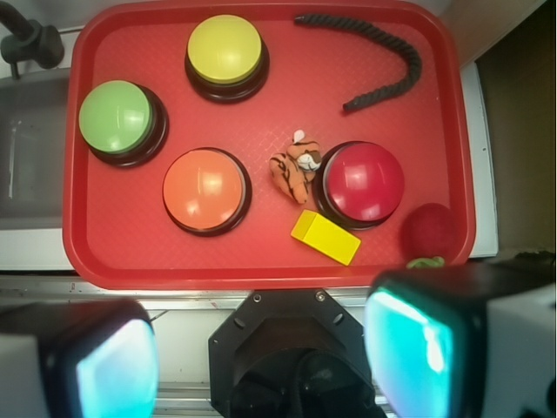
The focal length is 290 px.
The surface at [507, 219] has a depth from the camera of 11 inches.
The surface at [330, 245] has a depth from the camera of 11 inches.
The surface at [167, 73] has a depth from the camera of 12 inches.
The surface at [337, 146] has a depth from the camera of 11 inches.
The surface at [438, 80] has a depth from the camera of 12 inches.
